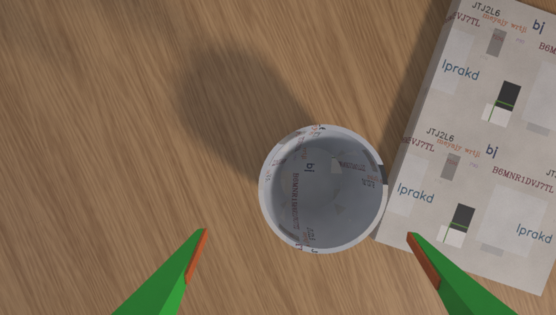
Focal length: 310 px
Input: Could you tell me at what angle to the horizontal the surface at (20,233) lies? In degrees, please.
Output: 0°
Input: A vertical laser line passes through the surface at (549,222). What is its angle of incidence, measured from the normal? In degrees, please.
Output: 0°
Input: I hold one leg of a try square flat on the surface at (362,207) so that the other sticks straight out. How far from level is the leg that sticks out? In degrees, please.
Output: 9°
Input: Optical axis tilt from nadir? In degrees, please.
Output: 3°
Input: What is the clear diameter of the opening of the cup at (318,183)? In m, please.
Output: 0.070 metres
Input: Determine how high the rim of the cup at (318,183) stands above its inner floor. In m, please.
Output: 0.056 metres
